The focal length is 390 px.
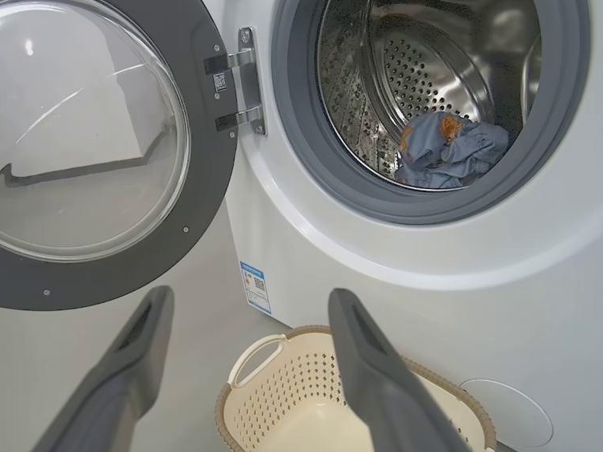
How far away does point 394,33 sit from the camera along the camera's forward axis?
2.300 ft

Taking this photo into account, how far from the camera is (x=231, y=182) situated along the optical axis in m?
0.627

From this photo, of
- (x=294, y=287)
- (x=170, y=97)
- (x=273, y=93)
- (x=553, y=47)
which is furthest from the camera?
(x=294, y=287)

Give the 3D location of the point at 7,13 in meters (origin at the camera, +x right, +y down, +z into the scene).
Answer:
(-0.266, -0.195, 0.318)

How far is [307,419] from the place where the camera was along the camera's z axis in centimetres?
57.7

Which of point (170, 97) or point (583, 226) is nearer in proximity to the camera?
point (583, 226)

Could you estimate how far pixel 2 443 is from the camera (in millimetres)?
538

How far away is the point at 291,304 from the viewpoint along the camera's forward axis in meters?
0.680

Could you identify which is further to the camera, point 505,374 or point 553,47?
point 505,374

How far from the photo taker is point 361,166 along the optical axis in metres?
0.571

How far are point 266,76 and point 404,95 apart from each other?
33.2 cm

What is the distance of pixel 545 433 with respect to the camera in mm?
463

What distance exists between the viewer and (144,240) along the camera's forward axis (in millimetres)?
486

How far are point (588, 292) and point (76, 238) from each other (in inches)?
19.74

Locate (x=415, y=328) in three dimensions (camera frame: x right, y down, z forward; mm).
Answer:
(141, 129, 517)

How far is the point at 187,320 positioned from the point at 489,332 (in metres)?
0.558

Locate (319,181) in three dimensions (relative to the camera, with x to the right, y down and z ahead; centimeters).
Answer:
(2.3, -5.9, 53.4)

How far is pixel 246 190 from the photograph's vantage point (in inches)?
23.99

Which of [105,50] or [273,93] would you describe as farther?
[273,93]

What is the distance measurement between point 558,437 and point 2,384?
0.852m

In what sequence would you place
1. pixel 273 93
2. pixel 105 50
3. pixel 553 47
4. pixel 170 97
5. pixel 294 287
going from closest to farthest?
pixel 553 47 → pixel 105 50 → pixel 170 97 → pixel 273 93 → pixel 294 287

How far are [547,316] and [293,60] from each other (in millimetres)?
383

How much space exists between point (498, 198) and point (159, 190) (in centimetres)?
36.5
